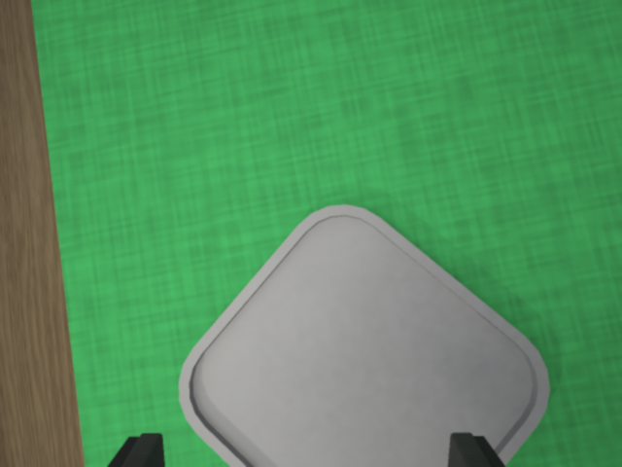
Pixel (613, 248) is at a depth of 0.304 meters.
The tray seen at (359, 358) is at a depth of 0.306 meters.
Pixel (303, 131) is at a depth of 0.331 meters.
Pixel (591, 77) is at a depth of 0.319 meters.
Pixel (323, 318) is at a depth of 0.311 meters.
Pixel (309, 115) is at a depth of 0.332 meters.
